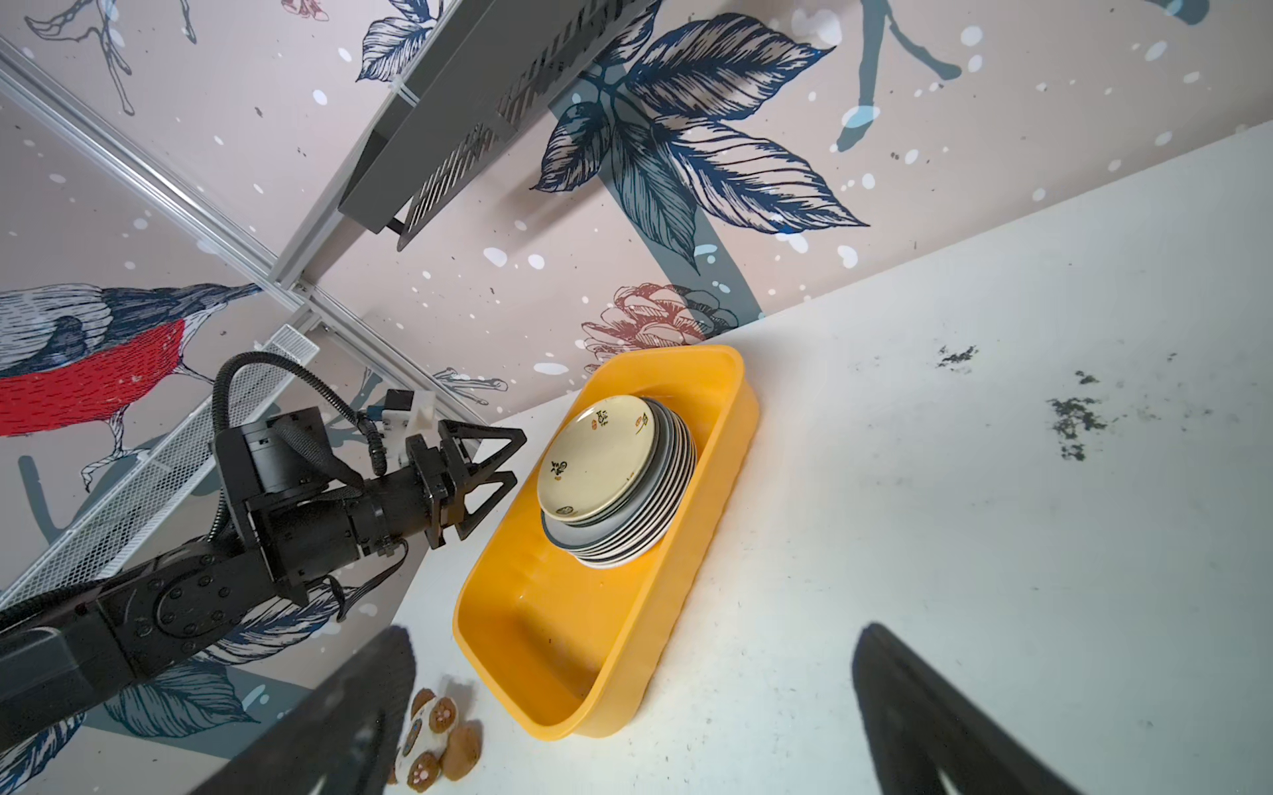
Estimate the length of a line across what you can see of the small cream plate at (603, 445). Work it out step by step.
Real span ≈ 15.2 cm
Edge pixels: (548, 513), (645, 402)
Apparent span = sqrt((645 - 548)^2 + (513 - 402)^2) = 147 px
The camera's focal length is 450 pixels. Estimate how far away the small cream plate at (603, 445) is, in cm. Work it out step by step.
Depth = focal length * real span / apparent span = 450 * 15.2 / 147 = 46.5 cm
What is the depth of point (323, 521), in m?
0.346
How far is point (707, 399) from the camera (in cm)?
51.0
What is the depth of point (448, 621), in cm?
59.7
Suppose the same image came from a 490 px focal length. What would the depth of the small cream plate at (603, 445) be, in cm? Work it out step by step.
Depth = focal length * real span / apparent span = 490 * 15.2 / 147 = 50.7 cm
